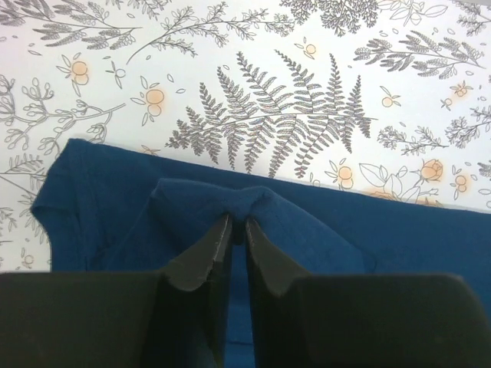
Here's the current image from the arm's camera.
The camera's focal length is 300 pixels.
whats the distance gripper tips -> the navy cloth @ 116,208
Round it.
About 0.10 m straight-line.

